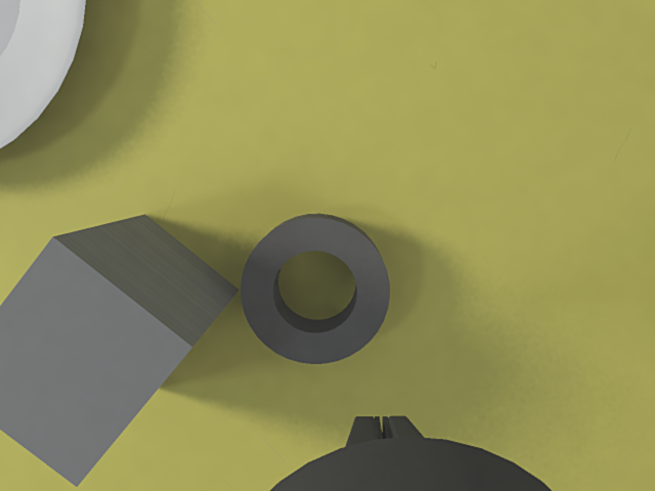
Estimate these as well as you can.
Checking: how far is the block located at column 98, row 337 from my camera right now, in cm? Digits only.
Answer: 16
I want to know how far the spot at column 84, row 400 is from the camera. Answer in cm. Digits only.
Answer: 16
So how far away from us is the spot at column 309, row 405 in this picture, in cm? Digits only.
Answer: 24
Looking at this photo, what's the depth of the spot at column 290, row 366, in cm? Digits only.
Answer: 24
